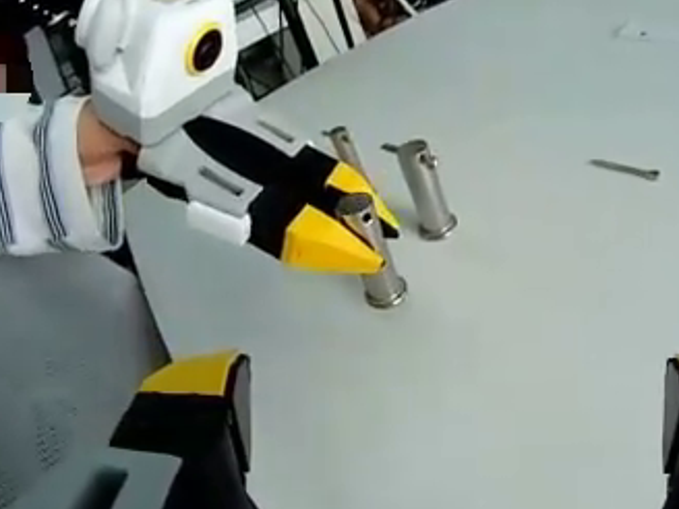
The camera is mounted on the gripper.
The estimated depth of the spot at pixel column 305, row 162 from the camera is 23.1 cm.
The actual distance between the spot at pixel column 493, row 9 and the spot at pixel column 361, row 323 is close to 64.8 cm.
For the spot at pixel column 150, row 226 versus the spot at pixel column 466, row 470, closer to the camera is the spot at pixel column 466, row 470.
The range from the camera to the spot at pixel column 458, row 234 is 27.7 cm.
The difference in camera distance, the spot at pixel column 493, row 9 minus the spot at pixel column 361, row 323, is 38.2 cm.
From where the picture was taken, the spot at pixel column 429, row 470 is about 17.6 cm away.
